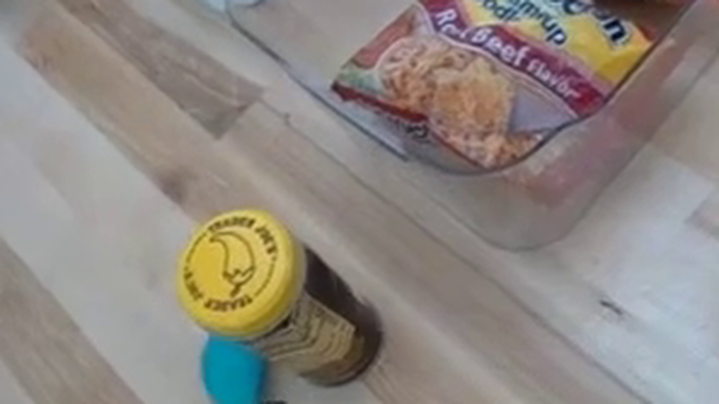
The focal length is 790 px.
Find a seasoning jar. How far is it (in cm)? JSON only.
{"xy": [267, 298], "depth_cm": 28.5}
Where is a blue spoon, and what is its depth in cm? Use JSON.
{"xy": [240, 376], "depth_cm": 38.7}
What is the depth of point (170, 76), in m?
0.480
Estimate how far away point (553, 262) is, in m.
0.371
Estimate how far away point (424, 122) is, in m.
0.361
